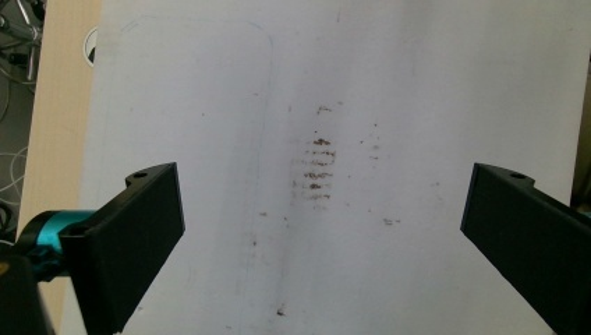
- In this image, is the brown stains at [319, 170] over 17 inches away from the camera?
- no
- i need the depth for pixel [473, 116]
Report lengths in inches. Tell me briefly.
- Somewhere near 11.5 inches.
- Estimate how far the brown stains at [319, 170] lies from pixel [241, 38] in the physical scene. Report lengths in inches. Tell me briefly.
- Approximately 6.4 inches.
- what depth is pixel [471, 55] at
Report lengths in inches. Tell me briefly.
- It's about 11.5 inches away.
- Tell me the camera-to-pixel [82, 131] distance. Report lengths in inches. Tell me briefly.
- Depth: 14.0 inches.
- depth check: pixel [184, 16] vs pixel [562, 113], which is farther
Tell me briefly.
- Pixel [184, 16] is the more distant one.
